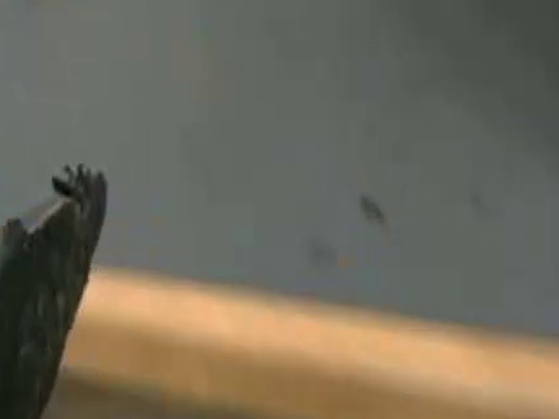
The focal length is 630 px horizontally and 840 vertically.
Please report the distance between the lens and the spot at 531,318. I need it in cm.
about 21.1 cm
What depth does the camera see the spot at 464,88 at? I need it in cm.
about 32.5 cm
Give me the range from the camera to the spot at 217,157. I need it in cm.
about 30.6 cm
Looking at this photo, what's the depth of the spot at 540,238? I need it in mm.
about 238 mm
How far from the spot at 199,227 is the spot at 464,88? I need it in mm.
about 152 mm
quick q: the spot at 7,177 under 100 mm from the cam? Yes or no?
no
